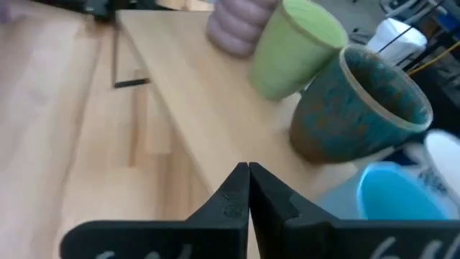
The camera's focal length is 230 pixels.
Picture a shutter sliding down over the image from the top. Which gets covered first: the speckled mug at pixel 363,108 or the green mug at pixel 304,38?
The green mug
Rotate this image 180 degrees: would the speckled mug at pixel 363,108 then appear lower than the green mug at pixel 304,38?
No
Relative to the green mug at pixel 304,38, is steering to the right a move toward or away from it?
Toward
